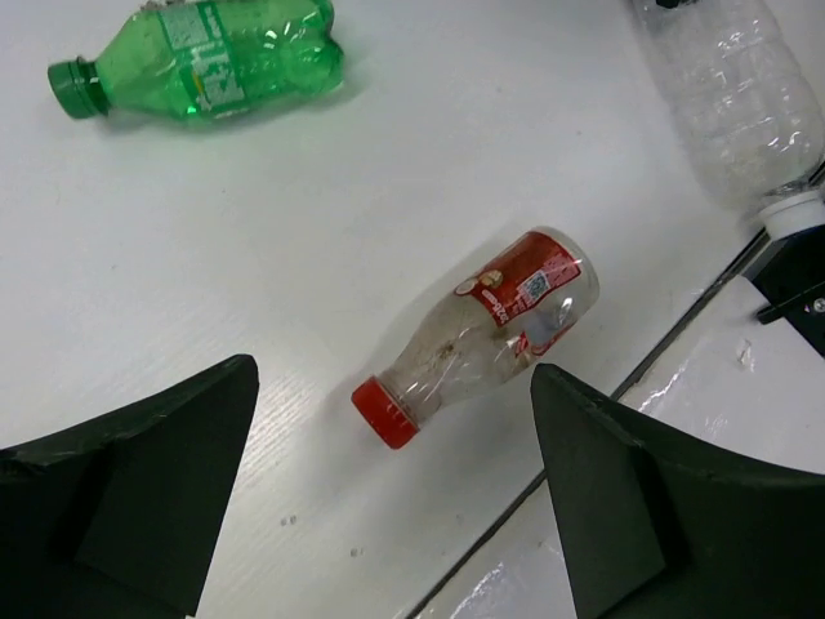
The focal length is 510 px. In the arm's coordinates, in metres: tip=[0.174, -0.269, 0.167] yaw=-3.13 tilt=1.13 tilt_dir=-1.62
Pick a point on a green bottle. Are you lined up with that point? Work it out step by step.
Green bottle: pixel (204, 61)
Where the gripper would land, going straight down: (370, 399)
Offset right in the image: about -0.096 m
Offset up in the image: about 0.174 m
Image right, in the arm's axes = (cos(yaw), sin(yaw)) = (cos(-3.13), sin(-3.13)) = (-1.000, -0.012)
Image up, in the arm's axes = (-sin(yaw), cos(yaw)) = (0.012, -1.000)
Move = offset right * image right + offset up * image up = -0.096 * (-1.000, -0.012) + 0.174 * (0.012, -1.000) = (0.098, -0.173) m
Target = tip + move = (0.174, -0.269) + (0.098, -0.173) = (0.272, -0.442) m
Length of the move = sqrt(0.098^2 + (-0.173)^2) = 0.199 m
Lined up (within 0.02 m)? 0.199 >= 0.02, so no
